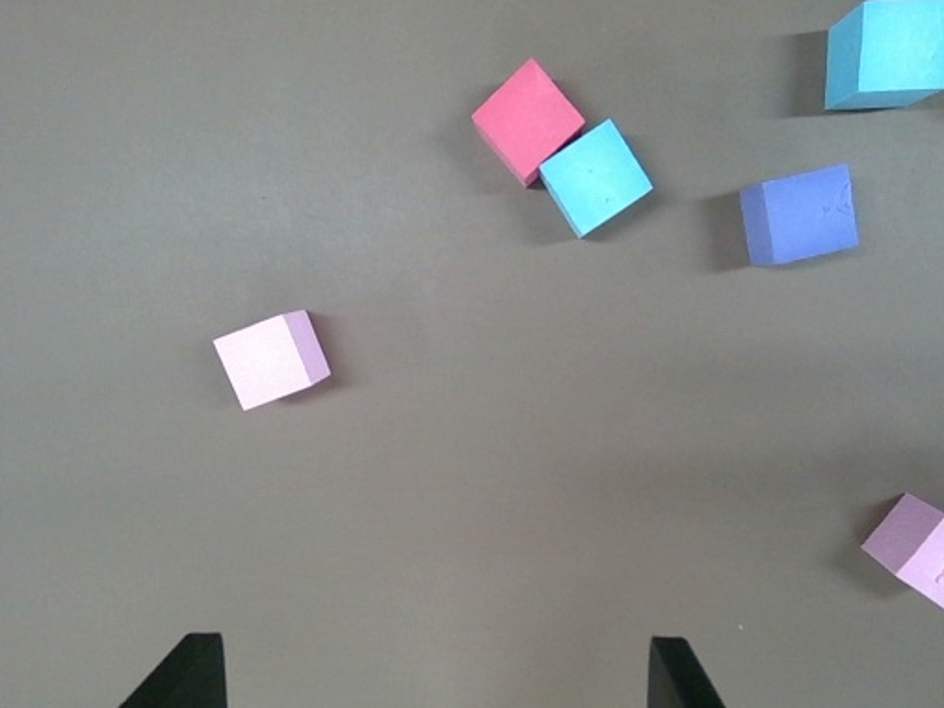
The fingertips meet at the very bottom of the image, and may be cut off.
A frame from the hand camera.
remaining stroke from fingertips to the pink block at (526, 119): 374 mm.
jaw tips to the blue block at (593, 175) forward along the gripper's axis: 374 mm.
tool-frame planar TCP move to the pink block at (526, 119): Right 42 mm, up 236 mm.
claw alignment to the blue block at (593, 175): Right 91 mm, up 196 mm.
